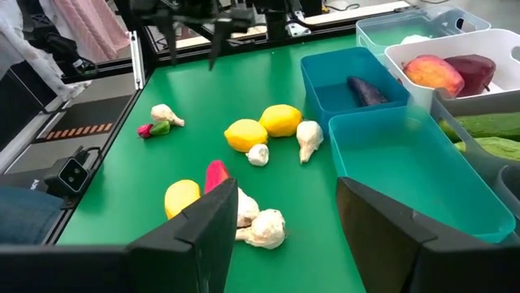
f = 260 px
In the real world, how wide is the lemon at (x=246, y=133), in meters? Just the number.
0.060
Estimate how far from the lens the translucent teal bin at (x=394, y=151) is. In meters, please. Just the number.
0.379
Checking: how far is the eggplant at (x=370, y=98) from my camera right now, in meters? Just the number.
0.433
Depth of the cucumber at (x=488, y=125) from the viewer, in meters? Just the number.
0.338
